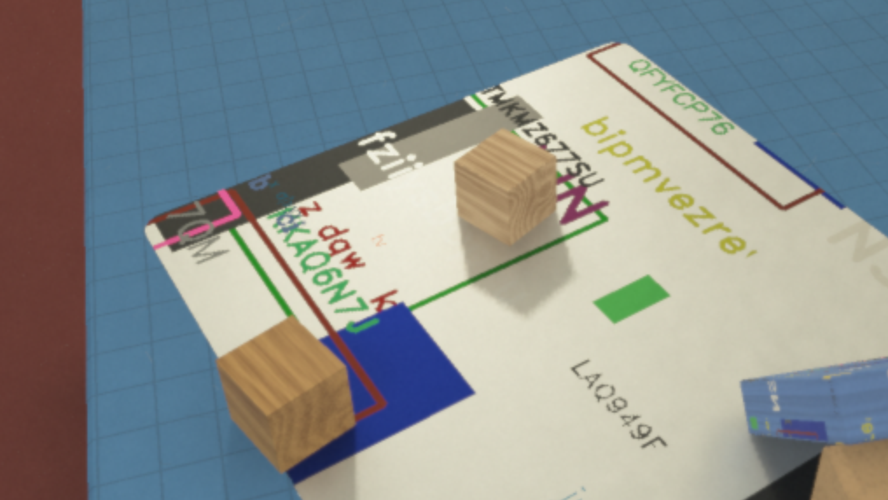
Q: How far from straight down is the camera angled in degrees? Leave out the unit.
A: 47
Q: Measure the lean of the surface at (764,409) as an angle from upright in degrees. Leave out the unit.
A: 0
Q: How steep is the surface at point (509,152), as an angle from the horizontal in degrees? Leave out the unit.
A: 0
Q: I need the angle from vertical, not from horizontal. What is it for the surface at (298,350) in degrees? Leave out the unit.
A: 90
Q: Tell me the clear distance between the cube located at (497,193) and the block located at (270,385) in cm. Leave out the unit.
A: 8.6
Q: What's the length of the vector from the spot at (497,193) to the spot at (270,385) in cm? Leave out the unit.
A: 10.9
